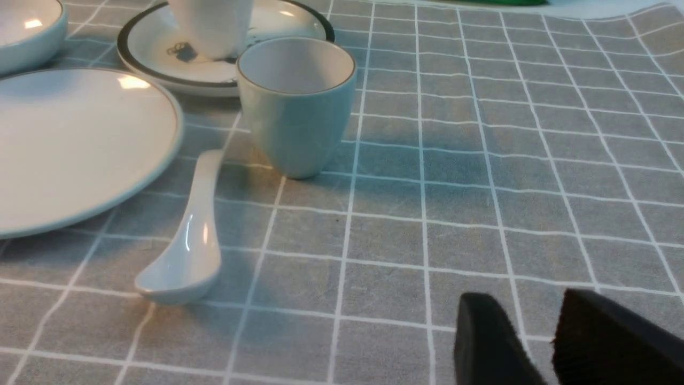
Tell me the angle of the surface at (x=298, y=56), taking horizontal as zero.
71 deg
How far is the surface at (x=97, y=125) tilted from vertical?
85 deg
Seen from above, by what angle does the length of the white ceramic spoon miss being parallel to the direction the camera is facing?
2 deg
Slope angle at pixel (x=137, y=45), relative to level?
39 deg
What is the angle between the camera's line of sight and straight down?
48 deg
